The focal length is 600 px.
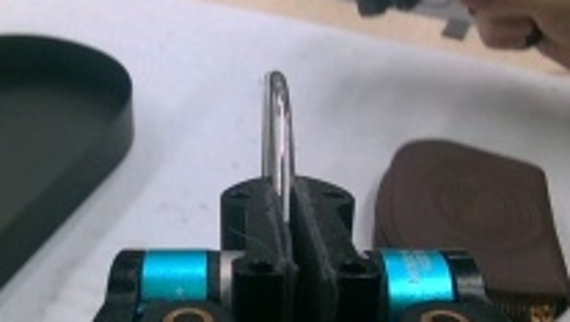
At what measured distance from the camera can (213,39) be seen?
488mm

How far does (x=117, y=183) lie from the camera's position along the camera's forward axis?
0.326m

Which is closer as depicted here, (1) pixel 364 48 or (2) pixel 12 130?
(2) pixel 12 130

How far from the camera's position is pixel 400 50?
0.505m

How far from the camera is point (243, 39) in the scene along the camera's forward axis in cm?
49.3

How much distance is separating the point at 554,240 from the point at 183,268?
24.7cm

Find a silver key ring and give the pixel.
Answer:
[276, 141]

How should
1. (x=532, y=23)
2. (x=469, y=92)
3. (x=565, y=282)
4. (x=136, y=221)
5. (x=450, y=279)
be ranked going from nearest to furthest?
(x=450, y=279) < (x=565, y=282) < (x=136, y=221) < (x=532, y=23) < (x=469, y=92)

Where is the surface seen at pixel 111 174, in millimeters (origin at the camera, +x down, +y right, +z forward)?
(8, -99, 332)

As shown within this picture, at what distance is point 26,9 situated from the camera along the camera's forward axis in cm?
50.3

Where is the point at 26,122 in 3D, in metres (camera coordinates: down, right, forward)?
(-0.024, -0.162, 0.365)

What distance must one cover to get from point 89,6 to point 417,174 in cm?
34.3

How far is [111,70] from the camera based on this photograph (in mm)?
379

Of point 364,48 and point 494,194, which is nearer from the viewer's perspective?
point 494,194

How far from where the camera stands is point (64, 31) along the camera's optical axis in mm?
475

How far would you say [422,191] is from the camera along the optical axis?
12.07 inches

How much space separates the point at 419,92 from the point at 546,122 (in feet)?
0.287

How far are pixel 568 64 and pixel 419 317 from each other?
375 mm
